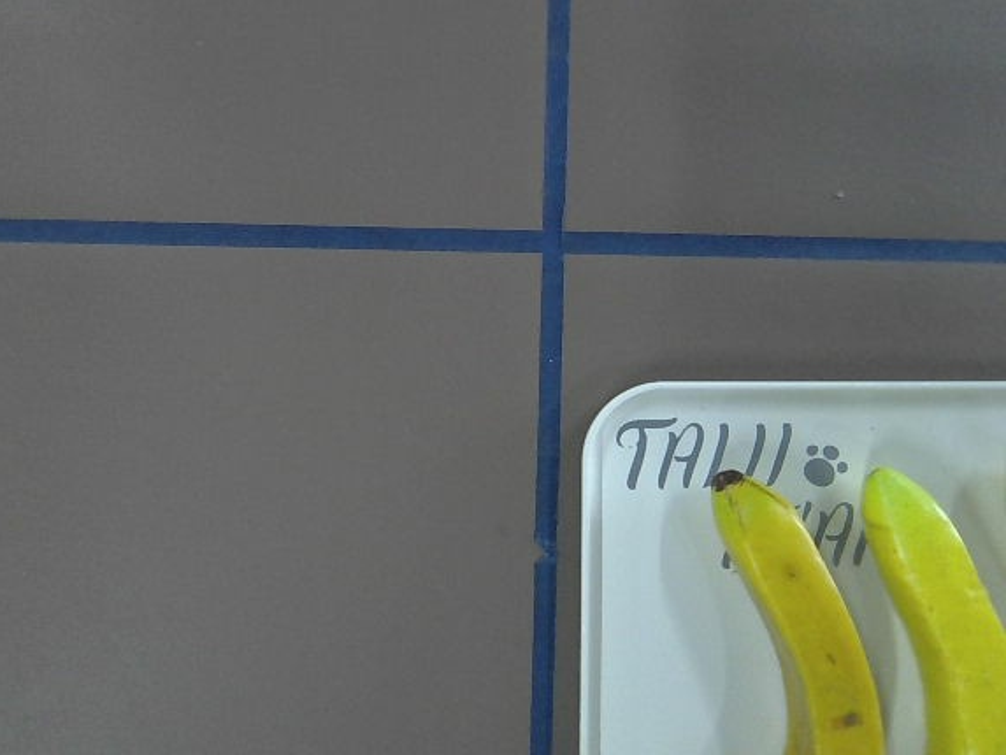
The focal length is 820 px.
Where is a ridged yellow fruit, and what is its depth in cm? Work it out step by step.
Location: (941, 601)
Edges: (903, 622), (989, 597)
Size in pixels = sqrt((989 - 903)^2 + (622 - 597)^2) = 90 px
Actual size: about 3.5 cm
Depth = focal length * actual size / size in pixels = 820 * 3.5 / 90 = 31.9 cm
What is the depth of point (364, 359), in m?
0.355
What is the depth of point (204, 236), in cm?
35.1
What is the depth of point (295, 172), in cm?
35.2
